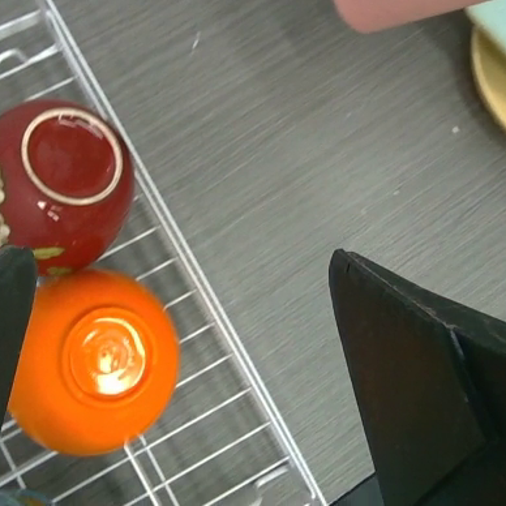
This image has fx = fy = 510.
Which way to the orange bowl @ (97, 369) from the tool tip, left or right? Left
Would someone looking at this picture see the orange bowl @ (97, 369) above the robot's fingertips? Nope
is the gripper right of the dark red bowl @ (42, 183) Yep
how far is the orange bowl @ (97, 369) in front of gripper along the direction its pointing 2.6 cm
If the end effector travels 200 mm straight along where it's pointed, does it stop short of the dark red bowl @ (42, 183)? Nope
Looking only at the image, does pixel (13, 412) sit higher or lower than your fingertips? Lower
